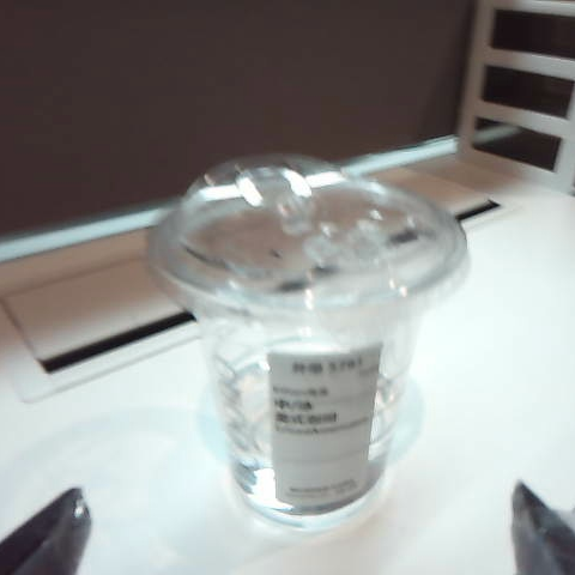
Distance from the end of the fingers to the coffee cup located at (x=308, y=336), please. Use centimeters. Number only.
5
